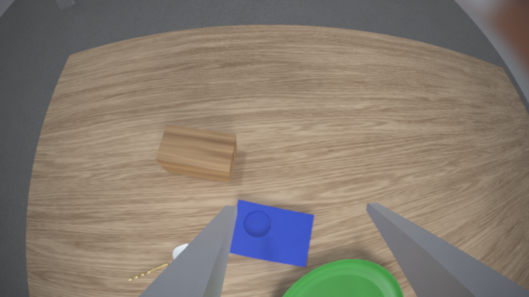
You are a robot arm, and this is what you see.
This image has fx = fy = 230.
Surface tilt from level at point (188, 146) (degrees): 0 deg
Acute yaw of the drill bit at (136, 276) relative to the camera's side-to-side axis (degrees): 29 deg
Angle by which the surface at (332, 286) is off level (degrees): 0 deg
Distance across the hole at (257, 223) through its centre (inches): 1.1 inches
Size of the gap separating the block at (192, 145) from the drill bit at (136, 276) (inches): 3.9 inches
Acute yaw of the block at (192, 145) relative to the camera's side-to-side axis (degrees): 7 deg
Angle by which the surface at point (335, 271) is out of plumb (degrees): 68 deg
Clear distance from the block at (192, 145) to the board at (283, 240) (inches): 0.9 inches
